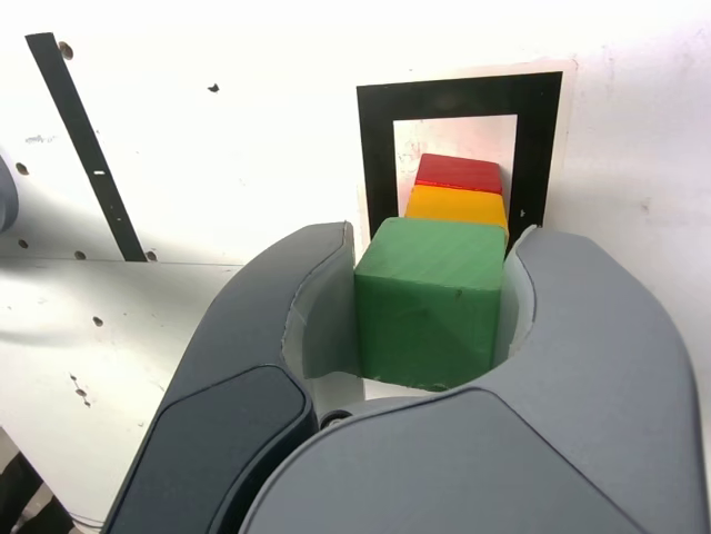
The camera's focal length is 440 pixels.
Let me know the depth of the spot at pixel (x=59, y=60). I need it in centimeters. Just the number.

24.9

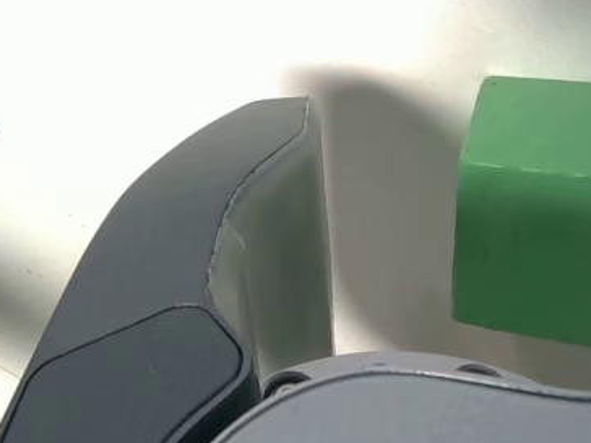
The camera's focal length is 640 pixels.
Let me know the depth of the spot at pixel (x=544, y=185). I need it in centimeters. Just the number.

11.0

